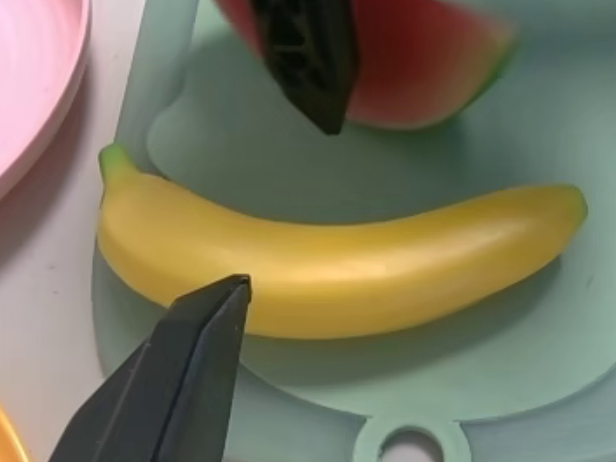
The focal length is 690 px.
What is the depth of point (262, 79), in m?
0.24
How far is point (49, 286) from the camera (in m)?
0.22
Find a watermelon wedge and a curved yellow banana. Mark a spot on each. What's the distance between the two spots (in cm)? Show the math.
Watermelon wedge: pixel (430, 54), depth ≈ 19.5 cm
Curved yellow banana: pixel (328, 281), depth ≈ 18.5 cm
Gap across the image ≈ 7.0 cm
Depth gap = 19.5 − 18.5 = 1.0 cm
Total distance = √(gap across the image² + depth gap²) = √(7.0² + 1.0²) = 7.1 cm
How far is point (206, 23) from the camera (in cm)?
25.5
